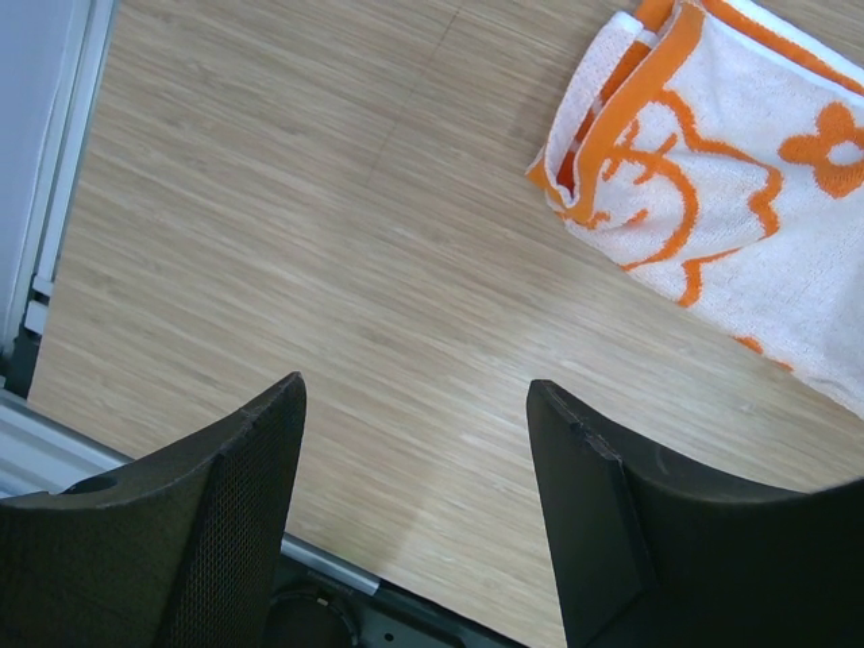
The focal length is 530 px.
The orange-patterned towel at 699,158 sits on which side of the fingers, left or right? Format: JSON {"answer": "right"}
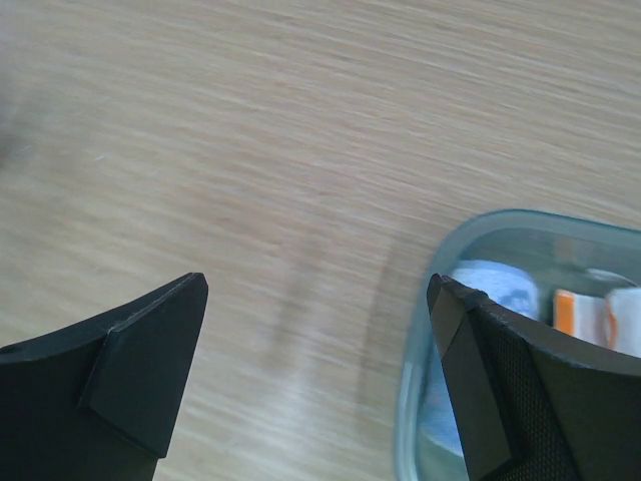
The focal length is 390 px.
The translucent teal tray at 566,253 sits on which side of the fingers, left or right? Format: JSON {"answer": "right"}
